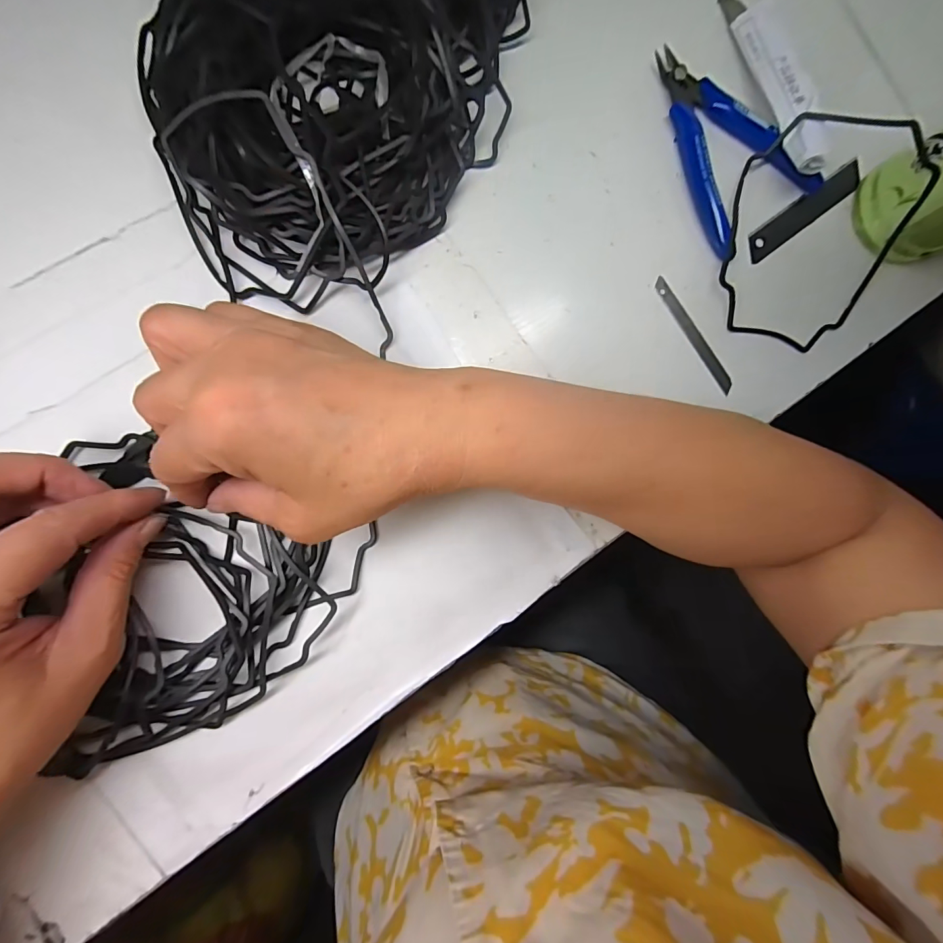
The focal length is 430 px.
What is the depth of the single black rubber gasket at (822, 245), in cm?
24.3
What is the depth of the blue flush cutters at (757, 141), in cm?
25.0
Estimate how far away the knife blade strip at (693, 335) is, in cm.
25.7
